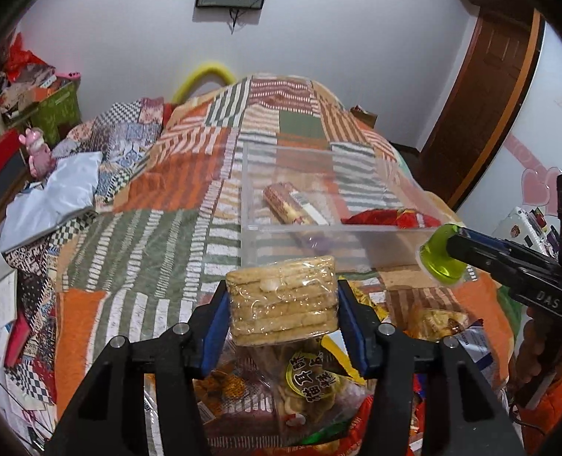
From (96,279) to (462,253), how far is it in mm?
355

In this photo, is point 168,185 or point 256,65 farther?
point 256,65

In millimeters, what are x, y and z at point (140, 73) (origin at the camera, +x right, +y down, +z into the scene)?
(-917, -1001, 1005)

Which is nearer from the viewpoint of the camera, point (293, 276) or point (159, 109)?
point (293, 276)

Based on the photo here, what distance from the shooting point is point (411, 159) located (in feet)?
6.719

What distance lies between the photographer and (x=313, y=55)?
4.040 ft

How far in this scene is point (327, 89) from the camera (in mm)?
736

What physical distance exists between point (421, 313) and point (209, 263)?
0.758ft

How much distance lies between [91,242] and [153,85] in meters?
1.439

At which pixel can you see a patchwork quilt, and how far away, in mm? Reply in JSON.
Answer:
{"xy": [144, 241], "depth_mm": 234}

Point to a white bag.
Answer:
(52, 200)

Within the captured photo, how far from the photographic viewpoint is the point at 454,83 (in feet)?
4.516

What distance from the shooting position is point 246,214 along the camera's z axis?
19.0 cm

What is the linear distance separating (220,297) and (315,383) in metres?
0.093

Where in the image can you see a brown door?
[484, 100]

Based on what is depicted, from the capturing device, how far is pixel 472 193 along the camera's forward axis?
1.050 metres

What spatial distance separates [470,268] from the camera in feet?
0.919

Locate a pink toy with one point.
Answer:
[37,156]

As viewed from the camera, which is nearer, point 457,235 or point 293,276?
point 293,276

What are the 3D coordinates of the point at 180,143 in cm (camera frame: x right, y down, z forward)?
(-20.7, -17.3, 41.0)

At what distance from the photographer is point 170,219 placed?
0.262 metres
